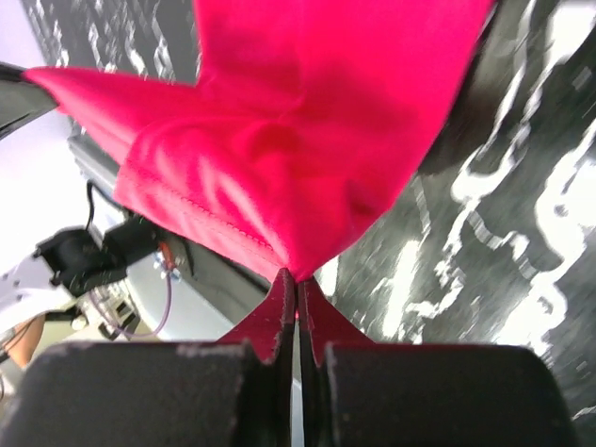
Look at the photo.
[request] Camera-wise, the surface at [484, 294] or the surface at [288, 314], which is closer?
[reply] The surface at [288, 314]
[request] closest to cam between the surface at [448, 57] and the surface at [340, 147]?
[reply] The surface at [448, 57]
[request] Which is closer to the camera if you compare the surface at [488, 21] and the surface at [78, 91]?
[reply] The surface at [488, 21]
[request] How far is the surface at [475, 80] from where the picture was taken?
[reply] 164mm
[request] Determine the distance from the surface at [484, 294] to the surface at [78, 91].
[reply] 251mm
